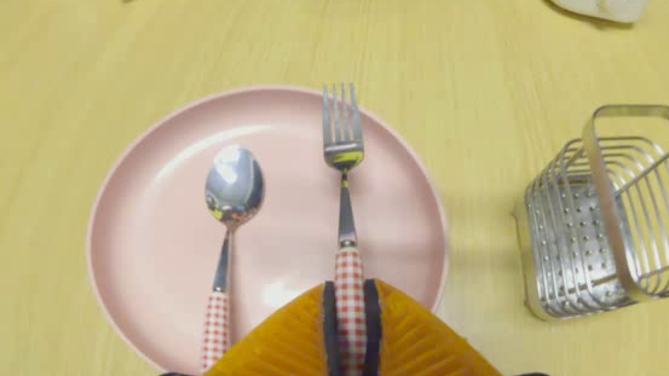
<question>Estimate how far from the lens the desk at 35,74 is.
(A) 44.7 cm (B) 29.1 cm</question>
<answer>(B)</answer>
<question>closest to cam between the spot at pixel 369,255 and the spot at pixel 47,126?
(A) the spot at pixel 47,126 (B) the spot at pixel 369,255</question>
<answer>(B)</answer>
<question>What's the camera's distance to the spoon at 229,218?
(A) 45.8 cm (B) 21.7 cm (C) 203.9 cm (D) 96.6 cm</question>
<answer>(B)</answer>
